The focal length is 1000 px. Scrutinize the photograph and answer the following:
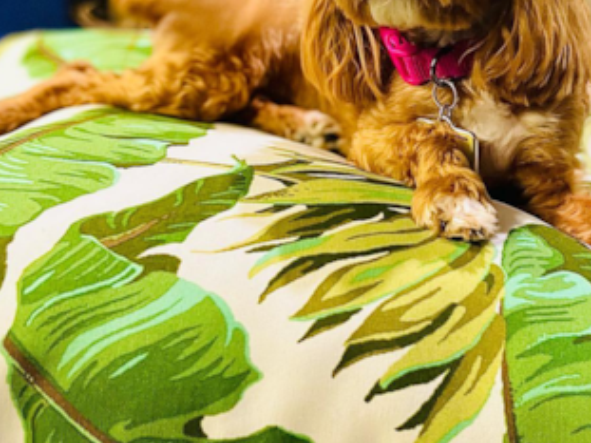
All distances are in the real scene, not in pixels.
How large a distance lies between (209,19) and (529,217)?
378mm

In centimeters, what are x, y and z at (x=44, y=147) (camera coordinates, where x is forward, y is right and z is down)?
(91, -22, -7)

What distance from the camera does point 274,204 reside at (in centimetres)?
81

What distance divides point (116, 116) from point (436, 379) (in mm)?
444

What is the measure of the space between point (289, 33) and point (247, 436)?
1.43 feet

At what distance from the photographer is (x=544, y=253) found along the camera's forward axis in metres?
0.77

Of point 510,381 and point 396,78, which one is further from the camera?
point 396,78

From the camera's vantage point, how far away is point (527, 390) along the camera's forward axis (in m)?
0.69

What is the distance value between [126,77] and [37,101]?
3.7 inches

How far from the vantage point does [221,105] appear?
1.02 m

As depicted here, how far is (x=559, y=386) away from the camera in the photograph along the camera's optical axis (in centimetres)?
69

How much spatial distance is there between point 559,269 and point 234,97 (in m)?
0.41

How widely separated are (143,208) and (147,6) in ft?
1.00

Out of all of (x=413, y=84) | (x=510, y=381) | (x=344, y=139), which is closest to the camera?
(x=510, y=381)

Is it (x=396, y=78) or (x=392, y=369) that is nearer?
(x=392, y=369)

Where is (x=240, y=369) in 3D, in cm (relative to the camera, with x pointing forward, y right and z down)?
(72, -4, 10)

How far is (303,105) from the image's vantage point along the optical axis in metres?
1.03

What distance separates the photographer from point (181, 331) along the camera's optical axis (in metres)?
0.73

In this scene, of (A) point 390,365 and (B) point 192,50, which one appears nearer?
(A) point 390,365

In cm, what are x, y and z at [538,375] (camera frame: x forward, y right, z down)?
(69, 17, 11)

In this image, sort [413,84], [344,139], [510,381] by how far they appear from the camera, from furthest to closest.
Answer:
[344,139], [413,84], [510,381]

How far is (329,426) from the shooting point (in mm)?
707

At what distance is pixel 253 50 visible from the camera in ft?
3.32
